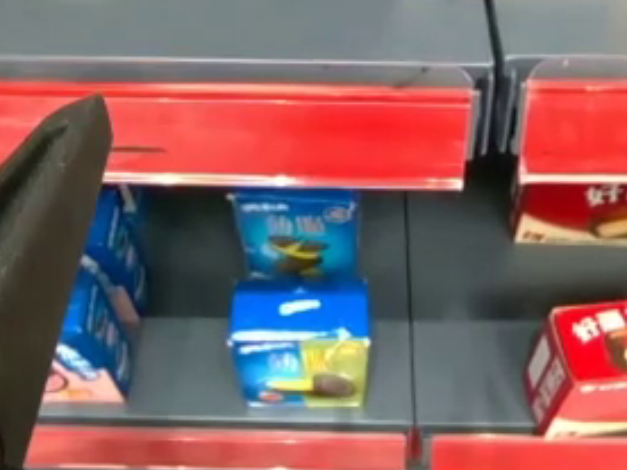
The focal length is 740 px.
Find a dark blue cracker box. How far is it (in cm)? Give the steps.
Pixel: (296, 323)
Edge pixels: (230, 341), (369, 341)
Apparent size = 369 - 230 = 139 px
Physical size ≈ 9.5 cm
Distance = focal length * physical size / apparent size = 740 * 9.5 / 139 = 50.6 cm
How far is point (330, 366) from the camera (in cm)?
53.6
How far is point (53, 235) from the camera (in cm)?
9.7
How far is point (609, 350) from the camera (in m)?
0.511
